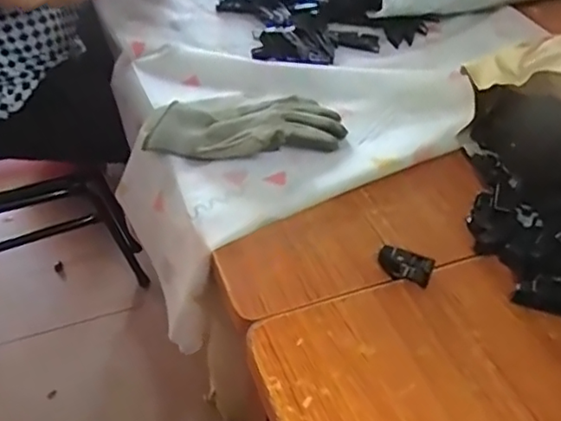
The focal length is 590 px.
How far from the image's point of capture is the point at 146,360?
3.723 feet

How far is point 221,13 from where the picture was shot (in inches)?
35.66

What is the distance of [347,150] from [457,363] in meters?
0.270

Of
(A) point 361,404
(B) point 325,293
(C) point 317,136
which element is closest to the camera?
(A) point 361,404

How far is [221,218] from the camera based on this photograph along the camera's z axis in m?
0.586

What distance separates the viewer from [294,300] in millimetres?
519

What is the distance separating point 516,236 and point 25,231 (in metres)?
0.850

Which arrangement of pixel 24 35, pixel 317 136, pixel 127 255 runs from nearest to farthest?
pixel 317 136 < pixel 24 35 < pixel 127 255

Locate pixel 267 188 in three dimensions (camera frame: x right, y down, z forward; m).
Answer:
(-0.013, -0.023, 0.611)

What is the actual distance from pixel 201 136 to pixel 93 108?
364 mm

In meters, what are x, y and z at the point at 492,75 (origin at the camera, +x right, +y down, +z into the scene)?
(0.229, -0.146, 0.644)

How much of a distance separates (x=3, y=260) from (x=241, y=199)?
807 mm

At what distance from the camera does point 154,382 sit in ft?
3.631

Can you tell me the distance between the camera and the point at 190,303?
0.595m

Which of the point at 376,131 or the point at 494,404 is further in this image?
the point at 376,131

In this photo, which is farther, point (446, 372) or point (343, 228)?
point (343, 228)

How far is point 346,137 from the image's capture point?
674mm

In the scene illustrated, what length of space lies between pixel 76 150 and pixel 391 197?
577mm

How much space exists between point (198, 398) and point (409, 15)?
73.3 centimetres

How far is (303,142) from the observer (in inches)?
25.35

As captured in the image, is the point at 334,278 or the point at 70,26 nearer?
the point at 334,278

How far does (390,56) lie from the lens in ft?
2.698

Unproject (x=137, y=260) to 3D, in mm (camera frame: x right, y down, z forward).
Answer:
(-289, 101, 1199)
